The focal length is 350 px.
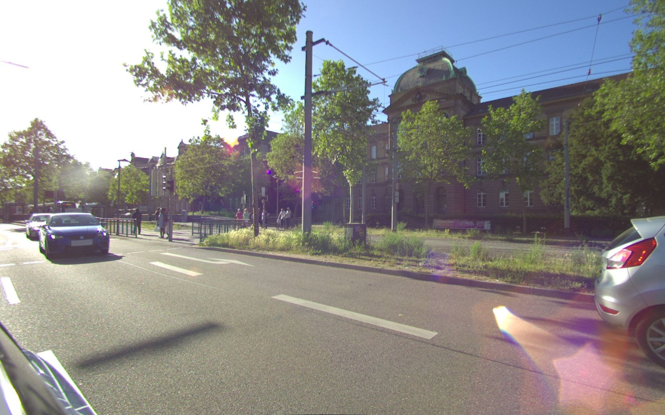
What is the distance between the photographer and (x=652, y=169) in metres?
27.2

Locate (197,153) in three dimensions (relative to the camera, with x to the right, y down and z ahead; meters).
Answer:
(-21.78, -8.62, 57.97)

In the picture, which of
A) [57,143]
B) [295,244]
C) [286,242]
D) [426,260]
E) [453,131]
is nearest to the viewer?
[426,260]

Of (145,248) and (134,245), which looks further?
(134,245)

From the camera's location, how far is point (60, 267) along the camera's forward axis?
9.40 m

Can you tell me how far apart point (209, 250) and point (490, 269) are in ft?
30.6

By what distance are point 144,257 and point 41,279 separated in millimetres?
3540

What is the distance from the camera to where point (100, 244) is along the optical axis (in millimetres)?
12135

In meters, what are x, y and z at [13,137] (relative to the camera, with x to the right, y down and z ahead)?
(-38.32, -8.22, 42.18)

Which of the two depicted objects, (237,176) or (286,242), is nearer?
(286,242)

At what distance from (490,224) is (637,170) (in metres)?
12.7

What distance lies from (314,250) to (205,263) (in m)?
3.29

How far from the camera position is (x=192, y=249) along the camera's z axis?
13277 millimetres

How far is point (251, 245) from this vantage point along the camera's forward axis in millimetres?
12274

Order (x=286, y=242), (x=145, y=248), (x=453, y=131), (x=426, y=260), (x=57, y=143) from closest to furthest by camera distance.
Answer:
(x=426, y=260) < (x=286, y=242) < (x=145, y=248) < (x=453, y=131) < (x=57, y=143)

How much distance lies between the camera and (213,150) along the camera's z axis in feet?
186

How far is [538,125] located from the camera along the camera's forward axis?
2549 cm

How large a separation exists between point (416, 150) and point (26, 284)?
28.1m

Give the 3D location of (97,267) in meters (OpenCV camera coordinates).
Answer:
(-6.23, 1.60, 9.38)

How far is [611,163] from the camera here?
93.3ft

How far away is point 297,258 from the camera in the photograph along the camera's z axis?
32.2ft

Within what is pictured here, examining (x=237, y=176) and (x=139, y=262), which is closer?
(x=139, y=262)

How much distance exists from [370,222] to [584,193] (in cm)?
2001
